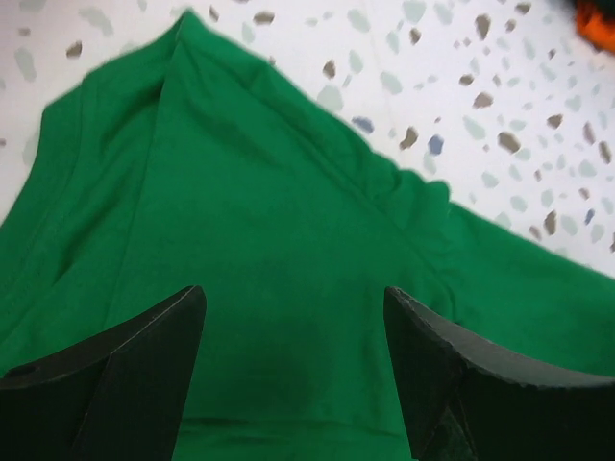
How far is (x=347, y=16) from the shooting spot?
0.259 metres

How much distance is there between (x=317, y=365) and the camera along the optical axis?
0.189 meters

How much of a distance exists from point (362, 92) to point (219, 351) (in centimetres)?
18.5

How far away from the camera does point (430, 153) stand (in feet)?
0.855

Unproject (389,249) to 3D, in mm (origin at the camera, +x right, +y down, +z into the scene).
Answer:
(46, 9, 228)

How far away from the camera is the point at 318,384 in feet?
0.612

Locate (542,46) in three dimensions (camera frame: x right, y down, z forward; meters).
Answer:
(0.202, -0.165, 0.326)

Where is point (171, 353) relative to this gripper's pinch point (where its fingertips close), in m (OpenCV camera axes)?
(-0.035, 0.012, -0.036)

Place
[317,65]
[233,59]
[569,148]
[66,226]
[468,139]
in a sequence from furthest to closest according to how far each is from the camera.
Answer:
[569,148] → [468,139] → [317,65] → [233,59] → [66,226]

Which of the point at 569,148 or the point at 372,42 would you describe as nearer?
the point at 372,42

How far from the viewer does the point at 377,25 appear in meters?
0.267

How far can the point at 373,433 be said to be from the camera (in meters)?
0.193

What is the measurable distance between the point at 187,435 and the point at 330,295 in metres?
0.095

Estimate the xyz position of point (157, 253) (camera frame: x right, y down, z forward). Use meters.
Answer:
(-0.079, 0.010, 0.187)

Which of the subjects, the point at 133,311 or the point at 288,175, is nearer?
the point at 133,311

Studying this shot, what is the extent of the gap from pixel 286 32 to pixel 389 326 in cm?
19.9

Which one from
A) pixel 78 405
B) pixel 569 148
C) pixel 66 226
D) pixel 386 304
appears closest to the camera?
pixel 78 405

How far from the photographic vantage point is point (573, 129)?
0.318 meters

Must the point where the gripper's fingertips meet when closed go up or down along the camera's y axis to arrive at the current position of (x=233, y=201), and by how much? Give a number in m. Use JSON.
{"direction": "up", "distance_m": 0.042}

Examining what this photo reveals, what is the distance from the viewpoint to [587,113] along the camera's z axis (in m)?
0.329

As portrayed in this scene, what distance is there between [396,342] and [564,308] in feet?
0.672

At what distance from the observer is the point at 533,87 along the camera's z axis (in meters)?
0.312

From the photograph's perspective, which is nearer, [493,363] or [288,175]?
[493,363]

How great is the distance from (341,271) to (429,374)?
0.398 ft

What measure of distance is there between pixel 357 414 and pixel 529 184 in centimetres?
21.7

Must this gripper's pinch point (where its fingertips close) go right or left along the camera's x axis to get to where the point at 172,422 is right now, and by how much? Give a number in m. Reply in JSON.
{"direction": "left", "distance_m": 0.035}

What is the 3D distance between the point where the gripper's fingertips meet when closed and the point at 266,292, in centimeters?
5.3
